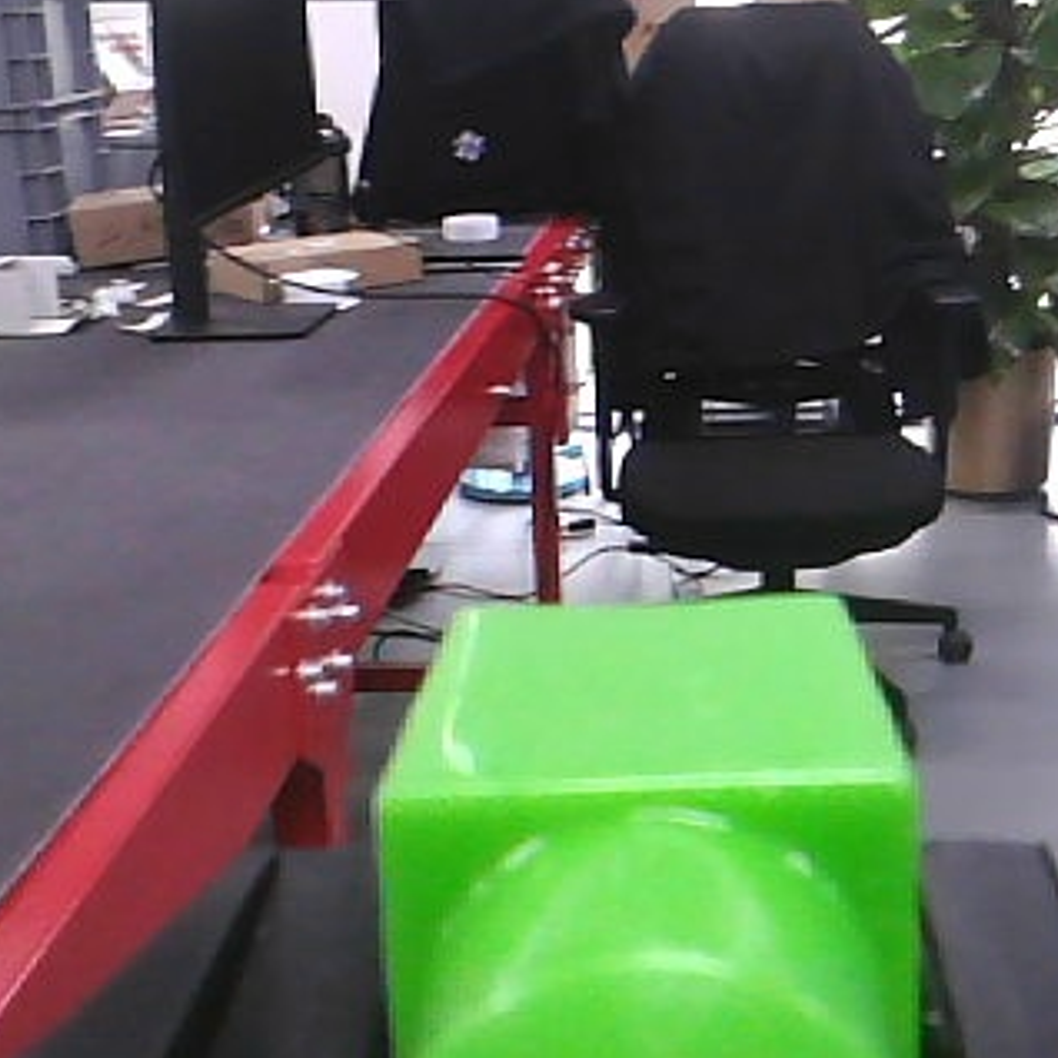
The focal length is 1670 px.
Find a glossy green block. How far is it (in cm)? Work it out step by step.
Pixel: (650, 810)
Edges: (391, 981), (917, 976)
Apparent size = √((917 − 391)² + (981 − 976)²) = 526 px
Physical size ≈ 2.9 cm
Distance = focal length × physical size ÷ apparent size = 1670 × 2.9 ÷ 526 = 9.2 cm
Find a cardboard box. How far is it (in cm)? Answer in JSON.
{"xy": [384, 261], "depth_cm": 210.2}
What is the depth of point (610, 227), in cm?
266.8
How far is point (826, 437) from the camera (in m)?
2.604
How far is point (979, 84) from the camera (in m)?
3.086
